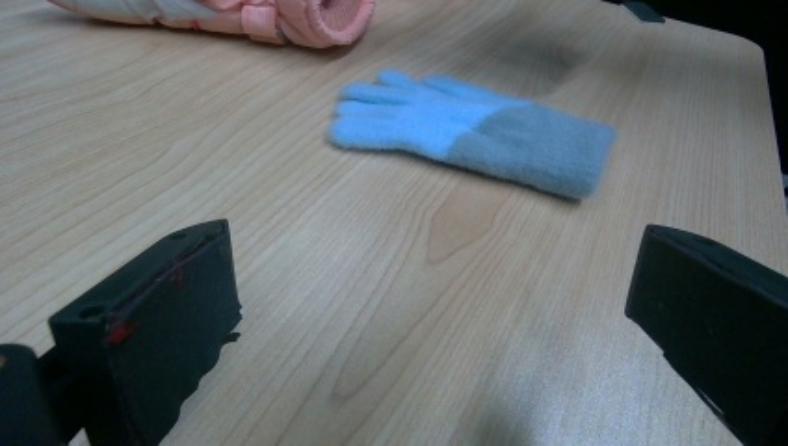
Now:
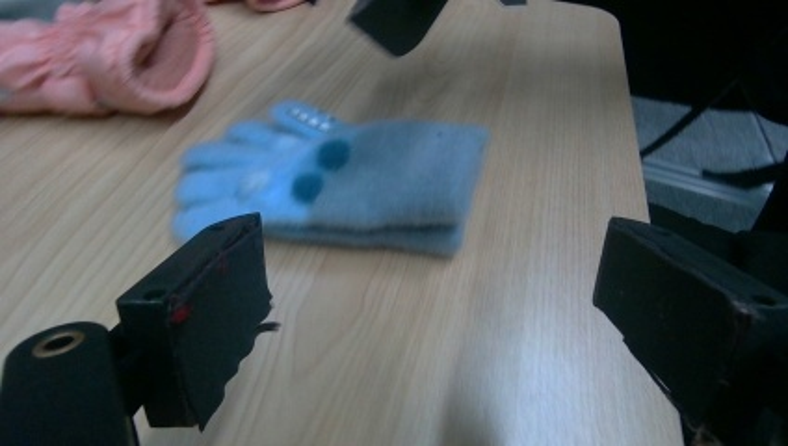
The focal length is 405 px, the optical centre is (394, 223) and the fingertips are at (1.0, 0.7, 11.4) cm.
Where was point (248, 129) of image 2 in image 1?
[396, 77]
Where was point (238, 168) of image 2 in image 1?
[389, 101]
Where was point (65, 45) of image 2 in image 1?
out of view
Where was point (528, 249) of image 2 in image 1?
[654, 216]
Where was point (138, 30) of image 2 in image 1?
out of view
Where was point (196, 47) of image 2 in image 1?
[360, 4]
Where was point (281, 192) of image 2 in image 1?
[425, 128]
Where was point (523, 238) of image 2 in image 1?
[649, 206]
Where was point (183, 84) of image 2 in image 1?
[348, 29]
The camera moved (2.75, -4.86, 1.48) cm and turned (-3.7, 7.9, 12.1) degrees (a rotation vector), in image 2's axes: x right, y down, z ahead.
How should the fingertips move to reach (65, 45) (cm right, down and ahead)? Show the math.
Match in image 1: out of view, so can't triangulate
Estimated depth: about 20.0 cm
Right of the camera: about -16.4 cm
Down from the camera: about -8.9 cm
Offset = (right, down, depth) - fingertips = (-16.4, -8.9, 20.0) - (1.0, 0.7, 11.4) = (-17.4, -9.6, 8.6) cm
Is that point where the fingertips would close? no
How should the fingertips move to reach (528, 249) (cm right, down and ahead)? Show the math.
Match in image 1: (654, 216)
Lens distortion: small
Corrected for the turn = (654, 216) rotated by (3.7, -7.9, -12.1) degrees = (574, 146)
Shift in y = 146 - 249 = -103 px
Pixels from centre = 146 - 223 = -77 px
Depth = (focal length * move down - pixels from centre * move ahead) / shift = (405 * (-4.86) - (-77) * 1.48) / (-103) = (-1968.3 - (-113.96)) / (-103) = -1854.34 / (-103) = 18.0 cm
Right of the camera = (x - centre x) * depth / focal length = (528 - 394) * 18.0 / 405 = 6.0 cm
Down from the camera = (y - centre y) * depth / focal length = (249 - 223) * 18.0 / 405 = 1.2 cm
Offset = (right, down, depth) - fingertips = (6.0, 1.2, 18.0) - (1.0, 0.7, 11.4) = (5.0, 0.5, 6.6) cm
Is that point where the fingertips would close? no
